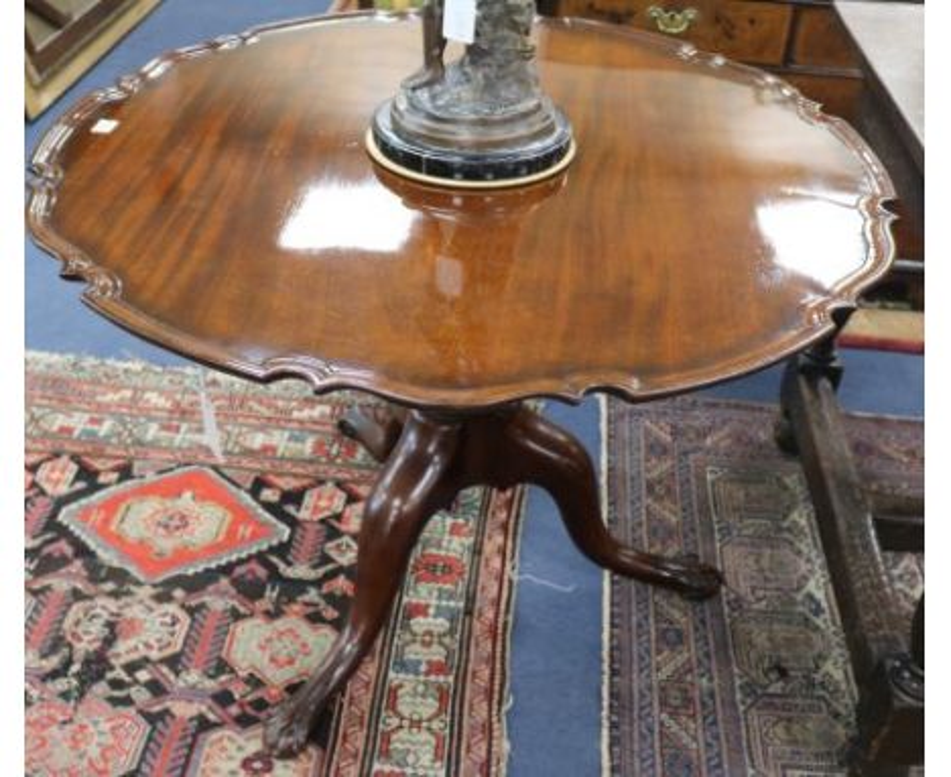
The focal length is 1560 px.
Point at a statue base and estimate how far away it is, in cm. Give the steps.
Pixel: (474, 157)
Endpoints: (368, 149), (572, 157)
Size in the image = √((572 - 368)² + (157 - 149)²) = 204 px
Actual size ≈ 21.6 cm
Distance from the camera = focal length · actual size / size in the image = 1560 · 21.6 / 204 = 165.2 cm
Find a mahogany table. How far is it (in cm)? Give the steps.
Pixel: (450, 271)
Endpoints: (35, 234), (882, 271)
Size in the image = √((882 - 35)² + (271 - 234)²) = 848 px
Actual size ≈ 88.7 cm
Distance from the camera = focal length · actual size / size in the image = 1560 · 88.7 / 848 = 163.2 cm
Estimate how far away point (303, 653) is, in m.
1.988
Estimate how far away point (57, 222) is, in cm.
159.1
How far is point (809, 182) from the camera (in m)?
1.720
